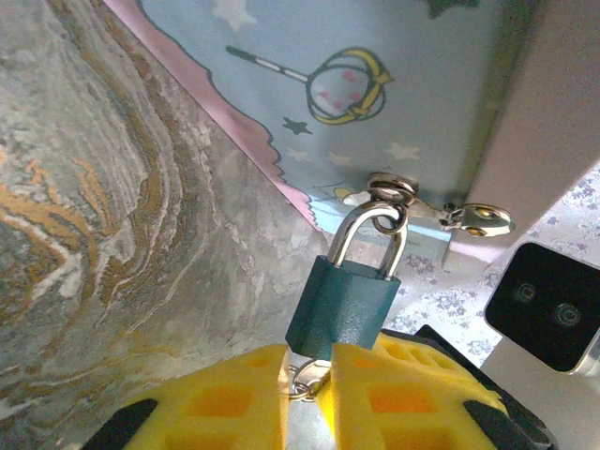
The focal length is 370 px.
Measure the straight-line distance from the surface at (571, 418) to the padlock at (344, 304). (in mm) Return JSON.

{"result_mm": 117}

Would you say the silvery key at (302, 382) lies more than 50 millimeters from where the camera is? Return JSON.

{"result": true}

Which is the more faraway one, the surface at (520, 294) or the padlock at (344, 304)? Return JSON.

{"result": "surface at (520, 294)"}

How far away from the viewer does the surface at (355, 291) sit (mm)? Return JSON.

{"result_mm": 89}

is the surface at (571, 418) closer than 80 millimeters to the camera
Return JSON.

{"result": false}

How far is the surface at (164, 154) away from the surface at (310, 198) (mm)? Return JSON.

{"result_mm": 58}

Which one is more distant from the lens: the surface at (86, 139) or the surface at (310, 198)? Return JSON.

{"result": "surface at (310, 198)"}

